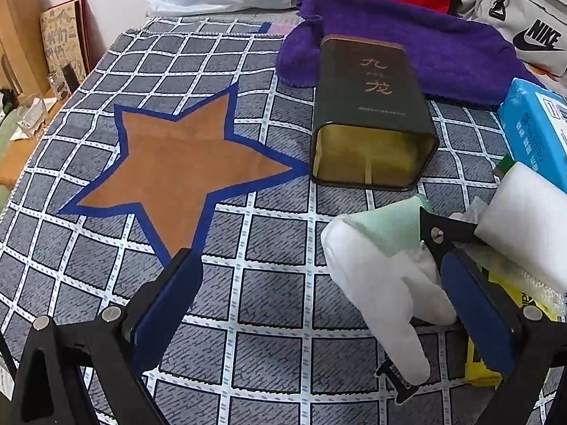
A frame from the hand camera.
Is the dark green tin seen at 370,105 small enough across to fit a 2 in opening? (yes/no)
no

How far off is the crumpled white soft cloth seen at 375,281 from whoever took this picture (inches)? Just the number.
5.2

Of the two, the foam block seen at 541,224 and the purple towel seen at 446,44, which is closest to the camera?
foam block

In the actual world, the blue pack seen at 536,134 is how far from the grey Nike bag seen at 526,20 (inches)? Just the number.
13.0

